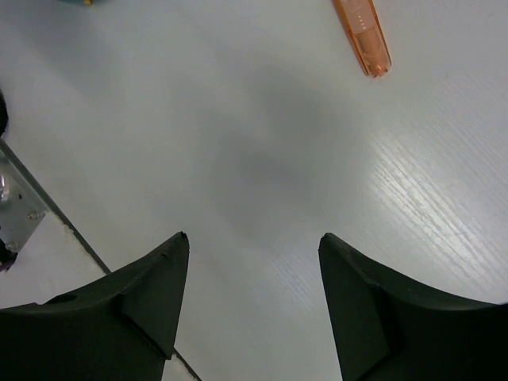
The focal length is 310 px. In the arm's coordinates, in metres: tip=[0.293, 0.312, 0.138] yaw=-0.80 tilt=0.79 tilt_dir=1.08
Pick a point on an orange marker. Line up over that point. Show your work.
Orange marker: at (359, 15)
Spot straight below the gripper: (302, 199)
Offset right in the image ~ 0.047 m
Offset up in the image ~ 0.151 m
Image right, in the arm's axes = (cos(yaw), sin(yaw)) = (cos(-0.80), sin(-0.80)) = (0.697, -0.717)
Image up, in the arm's axes = (-sin(yaw), cos(yaw)) = (0.717, 0.697)
Move = offset right * image right + offset up * image up = 0.047 * (0.697, -0.717) + 0.151 * (0.717, 0.697) = (0.141, 0.072) m
Target = tip + move = (0.293, 0.312) + (0.141, 0.072) = (0.434, 0.384) m
Distance to move = sqrt(0.141**2 + 0.072**2) = 0.158 m
Lined up before moving (within 0.02 m)? 0.158 >= 0.02, so no
